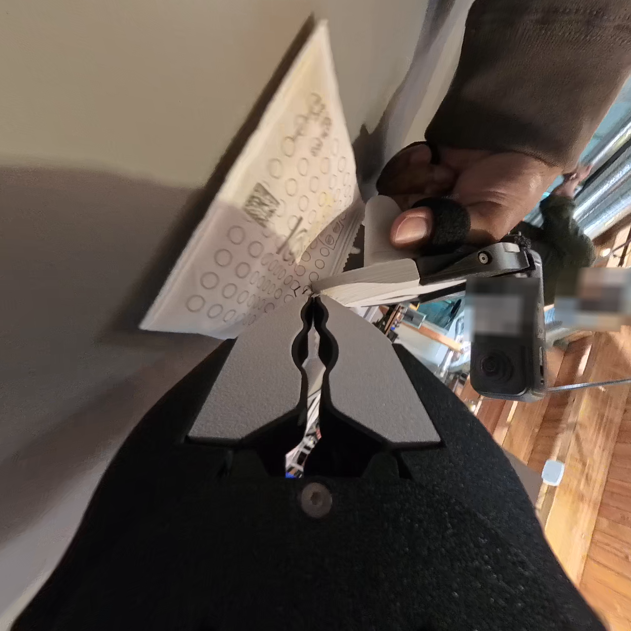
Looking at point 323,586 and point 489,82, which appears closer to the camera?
point 323,586

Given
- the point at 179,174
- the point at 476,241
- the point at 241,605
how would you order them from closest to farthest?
the point at 241,605 → the point at 179,174 → the point at 476,241

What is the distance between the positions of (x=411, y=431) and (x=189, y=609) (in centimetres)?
5.3

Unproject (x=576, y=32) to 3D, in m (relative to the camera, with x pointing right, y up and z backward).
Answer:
(0.129, 0.140, -0.131)

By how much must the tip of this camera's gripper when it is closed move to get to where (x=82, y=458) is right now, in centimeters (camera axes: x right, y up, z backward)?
(-7.5, -5.4, 5.9)

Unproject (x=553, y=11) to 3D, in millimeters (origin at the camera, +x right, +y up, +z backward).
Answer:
(118, 150, -131)

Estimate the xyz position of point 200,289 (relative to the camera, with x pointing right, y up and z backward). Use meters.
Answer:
(-0.039, 0.009, -0.090)

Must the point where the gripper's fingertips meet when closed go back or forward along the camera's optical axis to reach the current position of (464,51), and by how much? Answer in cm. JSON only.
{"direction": "forward", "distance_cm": 2.9}

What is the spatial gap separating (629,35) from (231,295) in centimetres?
22.3

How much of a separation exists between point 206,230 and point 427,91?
0.241 metres

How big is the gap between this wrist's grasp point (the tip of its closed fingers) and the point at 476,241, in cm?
10.2

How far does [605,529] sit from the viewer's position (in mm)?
2494

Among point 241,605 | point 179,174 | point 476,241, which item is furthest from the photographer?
point 476,241

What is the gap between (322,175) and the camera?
11.1cm

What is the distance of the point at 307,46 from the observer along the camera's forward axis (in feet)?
0.269

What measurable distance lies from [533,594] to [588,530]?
164.89 inches

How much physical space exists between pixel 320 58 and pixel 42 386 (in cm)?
12.6

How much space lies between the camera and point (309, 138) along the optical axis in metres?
0.097

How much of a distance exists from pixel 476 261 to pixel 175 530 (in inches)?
6.37

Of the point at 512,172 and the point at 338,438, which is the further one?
the point at 512,172

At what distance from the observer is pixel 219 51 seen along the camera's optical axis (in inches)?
2.50

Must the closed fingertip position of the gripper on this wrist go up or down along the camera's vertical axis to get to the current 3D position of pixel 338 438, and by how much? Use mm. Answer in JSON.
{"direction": "down", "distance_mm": 42}

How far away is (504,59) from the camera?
0.151 meters

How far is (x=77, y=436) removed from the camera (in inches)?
3.13

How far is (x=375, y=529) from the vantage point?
47mm

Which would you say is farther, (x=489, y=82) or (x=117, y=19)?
(x=489, y=82)

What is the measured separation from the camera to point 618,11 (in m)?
0.122
